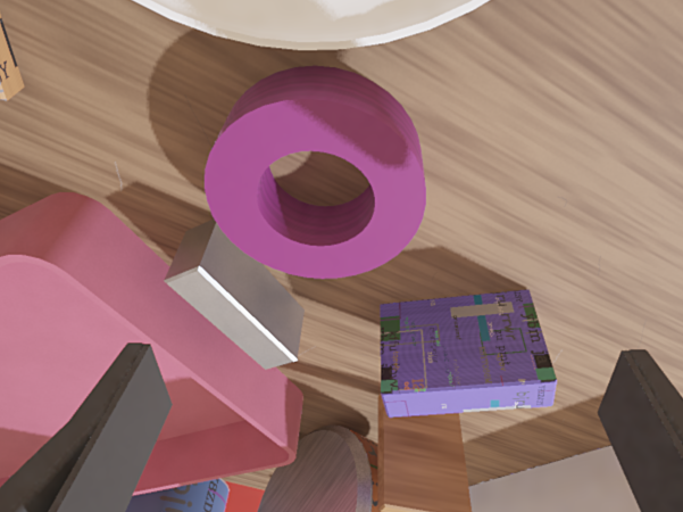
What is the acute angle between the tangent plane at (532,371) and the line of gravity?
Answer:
0°
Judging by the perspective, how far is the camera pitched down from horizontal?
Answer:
46°
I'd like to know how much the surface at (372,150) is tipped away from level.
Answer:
0°
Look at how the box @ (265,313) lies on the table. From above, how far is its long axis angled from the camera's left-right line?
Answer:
61°
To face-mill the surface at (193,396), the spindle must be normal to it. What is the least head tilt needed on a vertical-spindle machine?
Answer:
0°
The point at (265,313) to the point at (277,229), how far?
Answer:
0.038m
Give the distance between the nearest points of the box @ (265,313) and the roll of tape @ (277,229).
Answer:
0.011m
